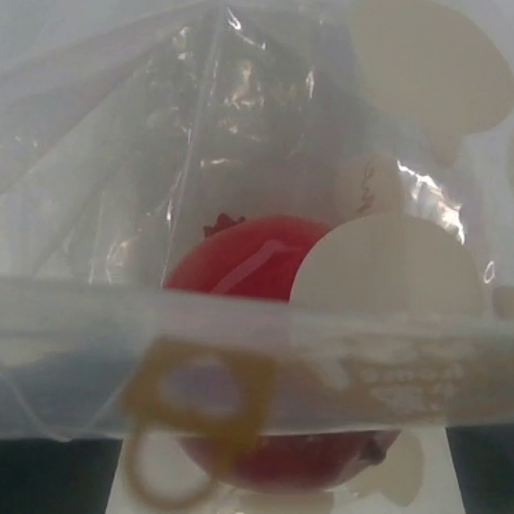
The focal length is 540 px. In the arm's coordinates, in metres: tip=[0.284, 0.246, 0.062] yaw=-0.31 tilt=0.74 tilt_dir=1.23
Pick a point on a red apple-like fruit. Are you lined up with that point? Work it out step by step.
Red apple-like fruit: at (248, 257)
Spot straight below the gripper: (283, 288)
Gap right in the picture ≈ -0.010 m
Gap up in the picture ≈ 0.020 m
Picture right, in the arm's axes = (cos(yaw), sin(yaw)) = (cos(-0.31), sin(-0.31)) = (0.952, -0.305)
Picture up, in the arm's axes = (-sin(yaw), cos(yaw)) = (0.305, 0.952)
Move = gap right × picture right + gap up × picture up = -0.010 × (0.952, -0.305) + 0.020 × (0.305, 0.952) = (-0.003, 0.022) m
Goal = tip + move = (0.284, 0.246) + (-0.003, 0.022) = (0.281, 0.268) m
Length of the move = √((-0.003)² + 0.022²) = 0.022 m
Lined up (within 0.02 m)? 0.022 ≥ 0.02, so no
